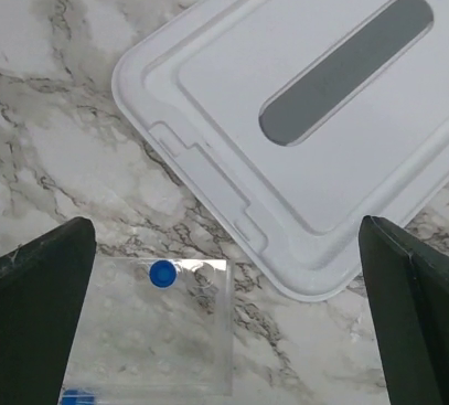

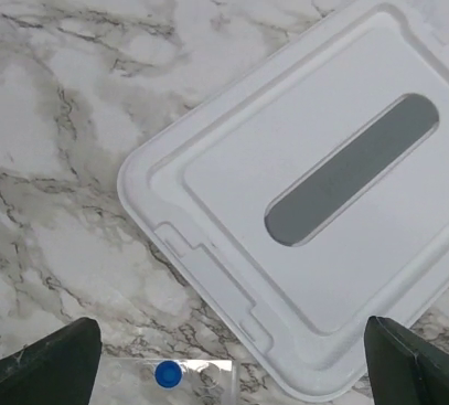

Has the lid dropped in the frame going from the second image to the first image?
No.

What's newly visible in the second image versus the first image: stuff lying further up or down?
Up.

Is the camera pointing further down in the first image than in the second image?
Yes.

